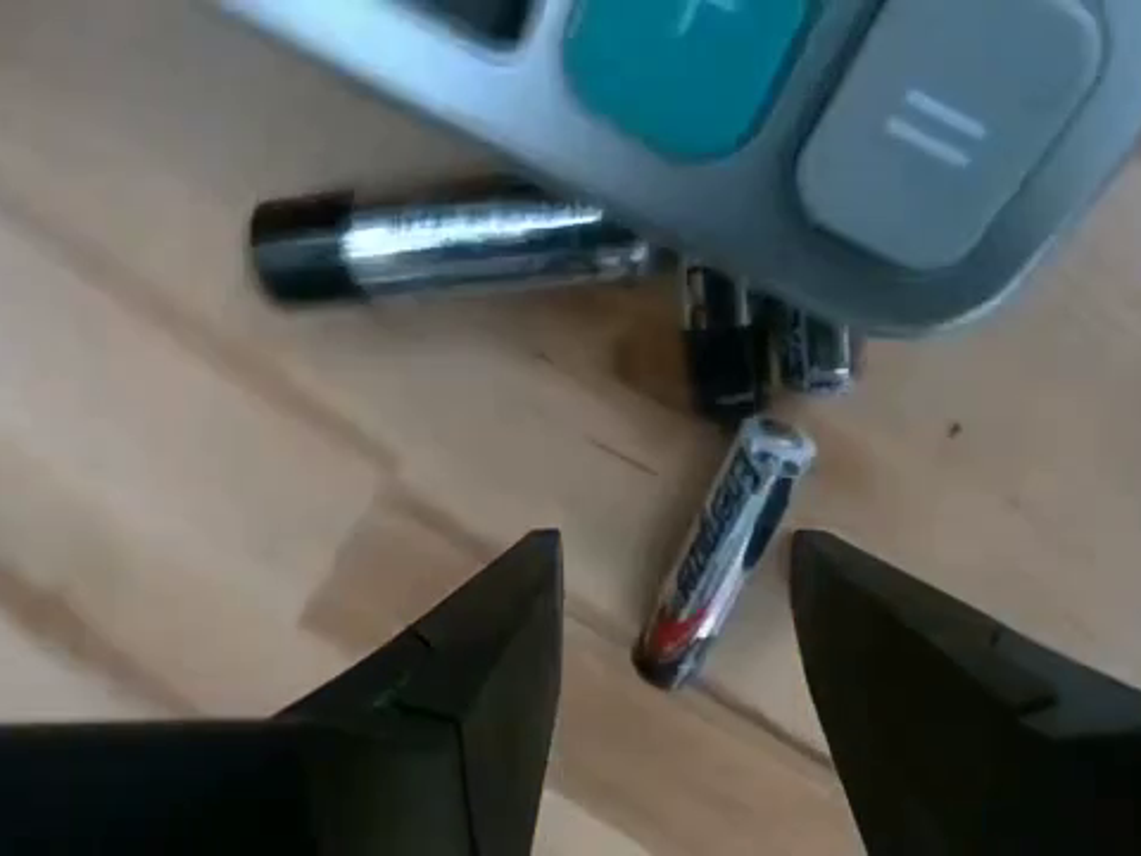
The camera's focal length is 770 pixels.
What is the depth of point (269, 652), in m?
0.13
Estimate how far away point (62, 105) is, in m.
0.10
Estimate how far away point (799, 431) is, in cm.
9.7
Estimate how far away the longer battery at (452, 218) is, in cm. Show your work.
Real size ≈ 1.2 cm
Endpoints: (449, 179), (458, 285)
Size in the image = √((458 − 449)² + (285 − 179)²) = 106 px
Distance from the camera = focal length × real size ÷ size in the image = 770 × 1.2 ÷ 106 = 8.7 cm
